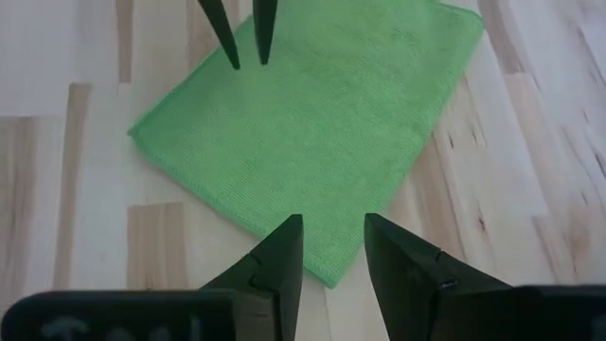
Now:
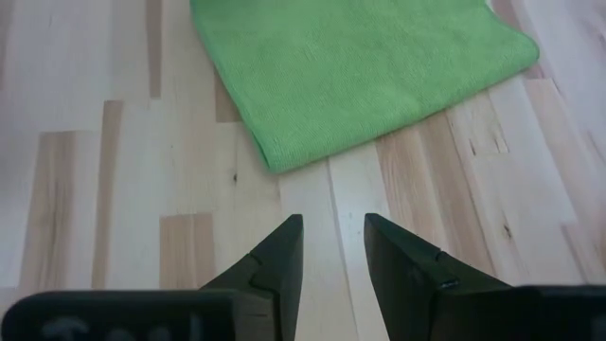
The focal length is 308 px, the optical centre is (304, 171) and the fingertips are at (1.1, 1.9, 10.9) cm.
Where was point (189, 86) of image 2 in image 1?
[161, 70]
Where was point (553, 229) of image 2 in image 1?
[525, 222]
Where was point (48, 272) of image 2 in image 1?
[6, 271]
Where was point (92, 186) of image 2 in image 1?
[55, 175]
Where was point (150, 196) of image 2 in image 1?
[117, 185]
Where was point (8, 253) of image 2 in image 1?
out of view
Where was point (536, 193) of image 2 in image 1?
[510, 187]
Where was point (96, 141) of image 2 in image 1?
[60, 127]
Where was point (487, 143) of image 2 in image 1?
[465, 135]
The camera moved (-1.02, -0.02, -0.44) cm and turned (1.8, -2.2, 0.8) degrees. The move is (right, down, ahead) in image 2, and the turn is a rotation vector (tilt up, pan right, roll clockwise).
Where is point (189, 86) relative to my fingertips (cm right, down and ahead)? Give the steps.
Same point in image 1: (161, 70)
Lens distortion: small, but the point shifts too little to triangulate reliably
Estimated depth ≈ 26.1 cm
Right of the camera = (x - centre x) × depth / focal length = (189 - 304) × 26.1 / 308 = -9.7 cm
Down from the camera = (y - centre y) × depth / focal length = (86 - 171) × 26.1 / 308 = -7.2 cm
From the fingertips = (right, down, depth) - fingertips = (-9.7, -7.2, 26.1) - (1.1, 1.9, 10.9) = (-10.8, -9.1, 15.2) cm
Between the fingers? no
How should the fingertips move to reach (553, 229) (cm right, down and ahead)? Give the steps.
Same point in image 1: (525, 222)
Lens distortion: small
Corrected for the turn = (525, 222) rotated by (-1.8, 2.2, -0.8) degrees = (546, 230)
Disparity in x = 546 - 553 = -7 px, too small to triangulate
Estimated depth ≈ 26.3 cm
Right of the camera ≈ 21.6 cm
Down from the camera ≈ 5.0 cm
From the fingertips = (right, down, depth) - fingertips = (21.6, 5.0, 26.3) - (1.1, 1.9, 10.9) = (20.5, 3.1, 15.4) cm
Between the fingers? no
